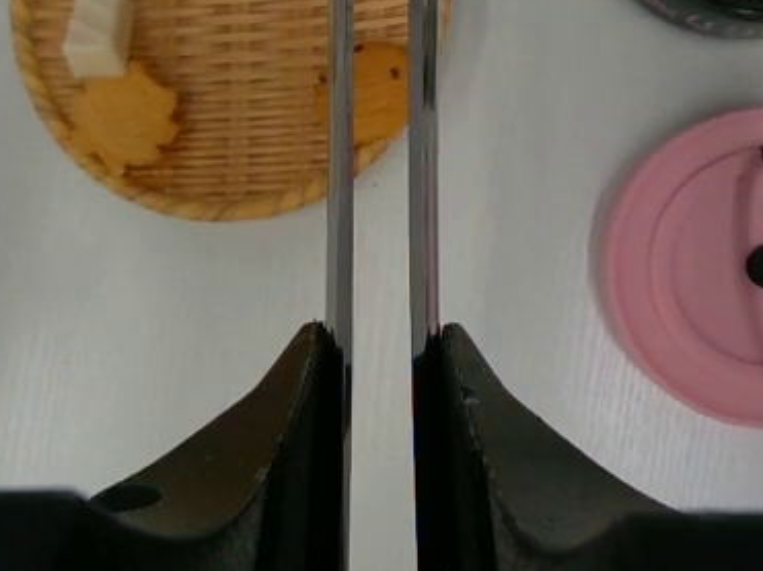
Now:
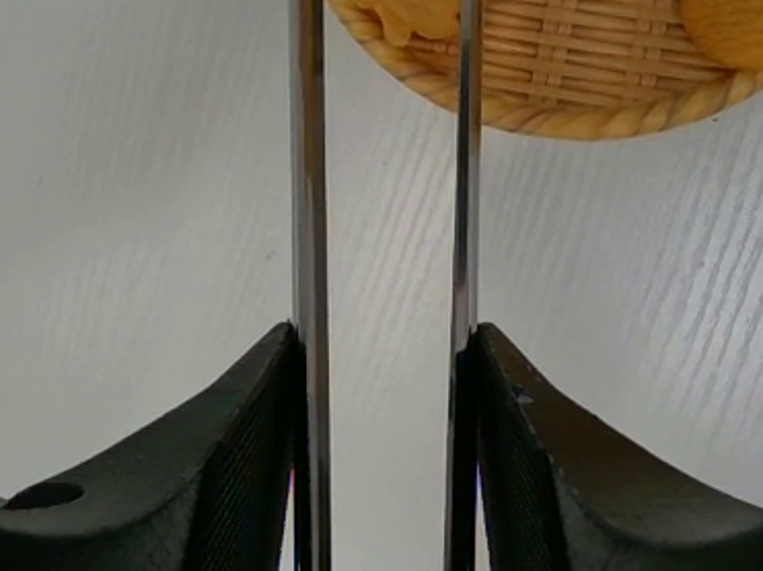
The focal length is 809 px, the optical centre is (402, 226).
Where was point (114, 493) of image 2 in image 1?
on the gripper
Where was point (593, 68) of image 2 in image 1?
[268, 165]
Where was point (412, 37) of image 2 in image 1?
[127, 168]
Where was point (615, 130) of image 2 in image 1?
[288, 204]
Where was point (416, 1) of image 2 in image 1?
[125, 141]
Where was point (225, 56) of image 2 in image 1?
[7, 211]
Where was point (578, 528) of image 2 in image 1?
on the gripper
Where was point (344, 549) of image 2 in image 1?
out of view
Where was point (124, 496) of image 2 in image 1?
on the gripper
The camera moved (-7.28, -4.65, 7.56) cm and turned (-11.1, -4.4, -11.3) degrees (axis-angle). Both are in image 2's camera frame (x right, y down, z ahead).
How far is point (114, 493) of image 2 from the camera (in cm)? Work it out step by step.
In image 1: it moves with the camera, so can't triangulate
Depth by eye ≈ 7.3 cm
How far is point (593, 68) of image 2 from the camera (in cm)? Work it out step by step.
In image 1: (268, 165)
Lens distortion: small
Without the rotation = (268, 165) rotated by (11.1, 4.4, 11.3) degrees = (358, -15)
Shift in x = 358 - 593 = -235 px
Pixels from centre = 358 - 402 = -44 px
Depth = (focal length * move right - pixels from centre * move ahead) / shift = (809 * (-7.28) - (-44) * 7.56) / (-235) = (-5889.52 - (-332.64)) / (-235) = -5556.88 / (-235) = 23.6 cm
